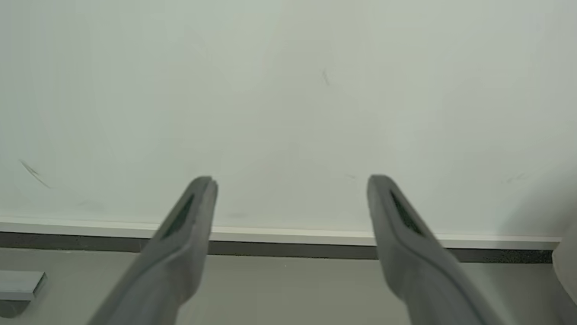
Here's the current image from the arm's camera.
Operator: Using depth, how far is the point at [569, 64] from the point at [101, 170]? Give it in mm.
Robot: 729 millimetres
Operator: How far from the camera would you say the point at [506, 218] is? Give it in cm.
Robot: 72.2 centimetres
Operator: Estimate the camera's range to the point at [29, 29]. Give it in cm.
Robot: 45.1 centimetres
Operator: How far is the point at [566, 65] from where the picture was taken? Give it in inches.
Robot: 21.3 inches
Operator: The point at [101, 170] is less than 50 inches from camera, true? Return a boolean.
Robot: true
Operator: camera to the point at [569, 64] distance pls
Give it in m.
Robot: 0.539 metres
